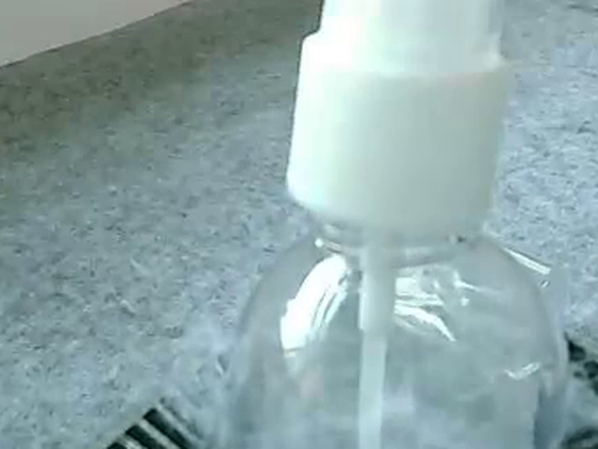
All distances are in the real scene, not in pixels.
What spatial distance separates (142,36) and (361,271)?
477 mm

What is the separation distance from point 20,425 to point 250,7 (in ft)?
1.303

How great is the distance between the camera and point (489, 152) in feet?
0.311

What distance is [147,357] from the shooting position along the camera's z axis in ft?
0.972

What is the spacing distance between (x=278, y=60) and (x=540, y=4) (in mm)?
222

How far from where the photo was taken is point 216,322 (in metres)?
0.313

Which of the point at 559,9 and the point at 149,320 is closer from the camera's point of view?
the point at 149,320

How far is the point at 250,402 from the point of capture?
0.108 meters

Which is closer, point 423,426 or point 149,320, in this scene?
point 423,426

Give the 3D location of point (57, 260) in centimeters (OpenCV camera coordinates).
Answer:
(-10.5, 1.6, 34.5)

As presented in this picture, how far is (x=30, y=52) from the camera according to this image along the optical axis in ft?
1.697

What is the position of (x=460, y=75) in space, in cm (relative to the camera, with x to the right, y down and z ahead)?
(1.8, -1.7, 8.9)

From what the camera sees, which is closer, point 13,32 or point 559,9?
point 13,32

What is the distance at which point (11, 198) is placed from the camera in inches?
15.09

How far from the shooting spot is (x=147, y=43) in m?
0.535

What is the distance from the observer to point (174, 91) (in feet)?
1.570

